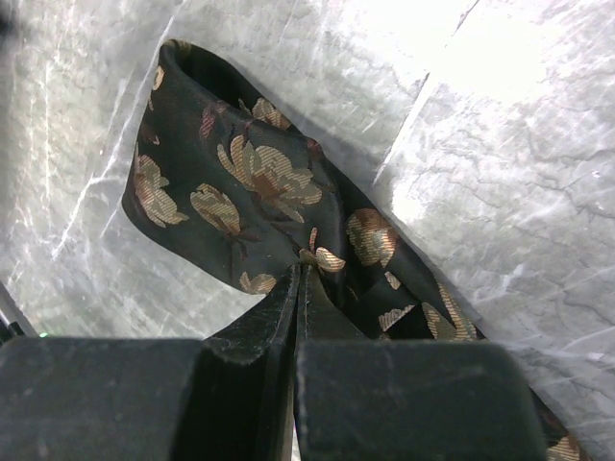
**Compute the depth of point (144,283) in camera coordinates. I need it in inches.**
9.1

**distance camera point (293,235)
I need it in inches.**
5.8

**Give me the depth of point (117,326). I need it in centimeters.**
26.5

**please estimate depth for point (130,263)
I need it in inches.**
9.3

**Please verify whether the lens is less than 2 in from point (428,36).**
no

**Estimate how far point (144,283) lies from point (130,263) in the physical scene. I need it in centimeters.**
1.7

